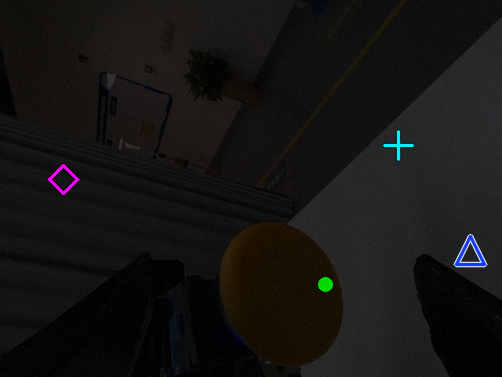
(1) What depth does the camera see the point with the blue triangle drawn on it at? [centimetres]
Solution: About 32.4 cm from the camera.
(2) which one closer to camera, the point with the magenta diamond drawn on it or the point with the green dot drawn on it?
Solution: The nearer one is the point with the green dot drawn on it.
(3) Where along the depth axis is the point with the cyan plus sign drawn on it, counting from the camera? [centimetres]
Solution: About 46.3 cm.
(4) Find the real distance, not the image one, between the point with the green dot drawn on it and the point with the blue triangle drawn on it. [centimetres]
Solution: ~32.2 cm
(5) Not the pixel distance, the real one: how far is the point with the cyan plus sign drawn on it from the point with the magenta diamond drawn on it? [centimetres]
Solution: About 178.2 cm.
